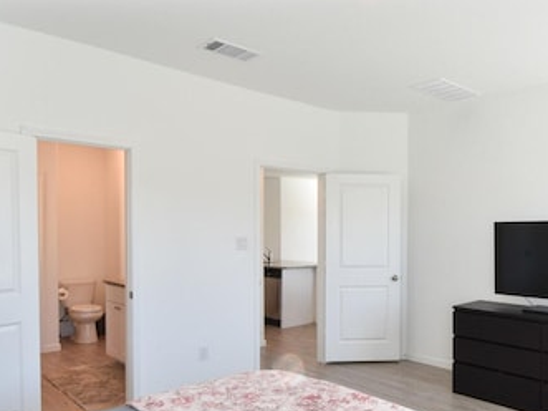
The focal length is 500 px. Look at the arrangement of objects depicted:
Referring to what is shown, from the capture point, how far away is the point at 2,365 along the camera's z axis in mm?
3388

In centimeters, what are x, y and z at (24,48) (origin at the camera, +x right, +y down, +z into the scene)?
(-157, -99, 369)

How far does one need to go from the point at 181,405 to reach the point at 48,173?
4339 mm

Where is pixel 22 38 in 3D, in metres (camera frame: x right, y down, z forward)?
(-1.57, -1.05, 3.68)

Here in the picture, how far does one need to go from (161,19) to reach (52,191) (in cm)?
336

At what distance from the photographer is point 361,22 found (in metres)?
3.10

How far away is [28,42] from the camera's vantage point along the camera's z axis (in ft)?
12.2

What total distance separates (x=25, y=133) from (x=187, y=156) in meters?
1.15

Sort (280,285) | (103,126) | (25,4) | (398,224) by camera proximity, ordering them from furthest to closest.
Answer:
(280,285)
(398,224)
(103,126)
(25,4)

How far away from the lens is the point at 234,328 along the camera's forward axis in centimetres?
460

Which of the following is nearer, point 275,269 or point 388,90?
point 388,90

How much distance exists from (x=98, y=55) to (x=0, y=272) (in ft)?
5.40

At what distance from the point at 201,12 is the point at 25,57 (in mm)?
1292

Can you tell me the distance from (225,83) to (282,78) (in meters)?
0.55

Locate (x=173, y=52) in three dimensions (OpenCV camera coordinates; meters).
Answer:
(-0.69, -1.09, 3.92)

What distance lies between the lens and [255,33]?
11.3ft

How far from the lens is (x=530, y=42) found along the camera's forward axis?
321 cm

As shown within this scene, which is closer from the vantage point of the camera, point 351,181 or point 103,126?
point 103,126

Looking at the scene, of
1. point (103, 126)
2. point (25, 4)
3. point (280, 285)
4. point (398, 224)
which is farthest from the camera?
point (280, 285)

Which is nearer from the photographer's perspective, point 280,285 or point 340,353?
point 340,353

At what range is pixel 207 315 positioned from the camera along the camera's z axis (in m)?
4.45

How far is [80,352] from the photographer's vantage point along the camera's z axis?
233 inches

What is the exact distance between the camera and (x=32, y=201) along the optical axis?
139 inches
